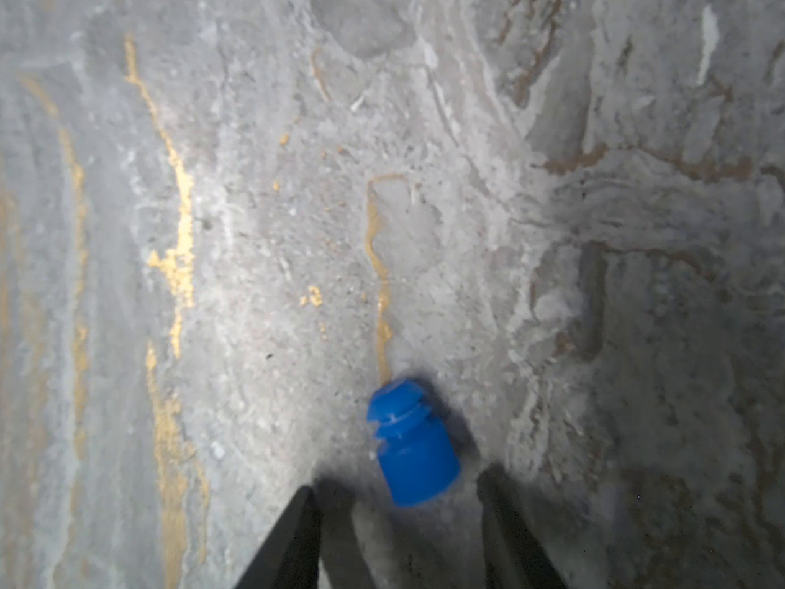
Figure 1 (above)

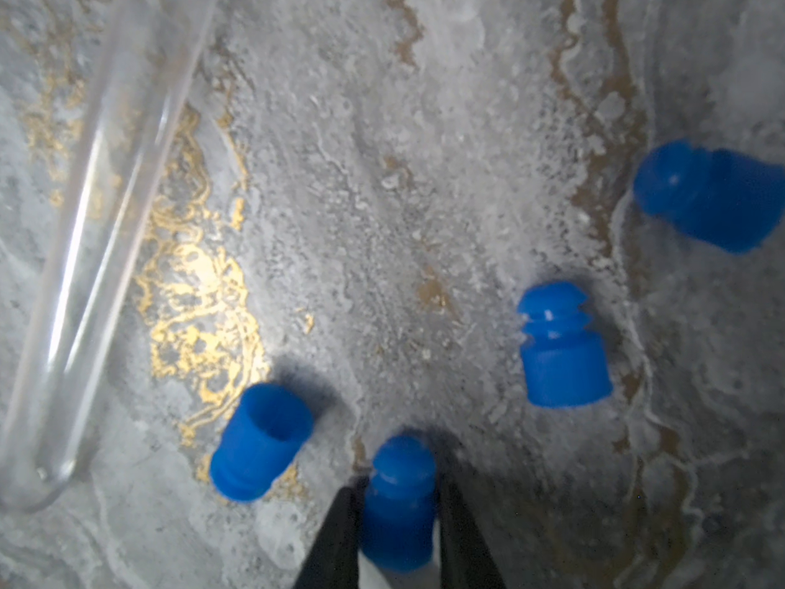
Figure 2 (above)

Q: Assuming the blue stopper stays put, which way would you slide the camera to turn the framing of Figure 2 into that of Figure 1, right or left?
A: left
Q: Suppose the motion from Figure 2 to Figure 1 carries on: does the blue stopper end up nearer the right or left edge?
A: right
